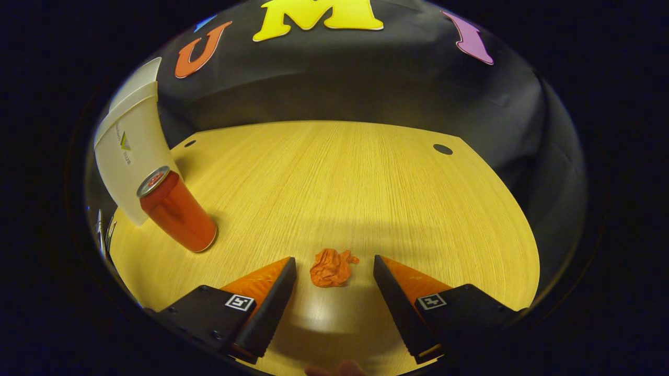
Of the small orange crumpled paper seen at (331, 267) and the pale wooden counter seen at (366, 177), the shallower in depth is the small orange crumpled paper.
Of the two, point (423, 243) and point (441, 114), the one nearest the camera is point (423, 243).
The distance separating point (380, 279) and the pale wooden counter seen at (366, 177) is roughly 0.18 meters.
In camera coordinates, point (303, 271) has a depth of 0.15 meters.
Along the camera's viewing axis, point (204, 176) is 0.28 meters out.
